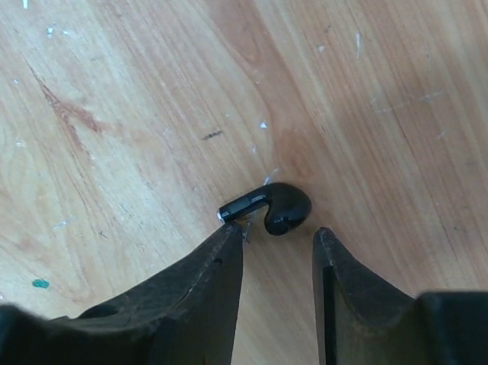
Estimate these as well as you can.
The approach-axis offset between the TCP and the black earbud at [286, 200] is 0.6 cm.
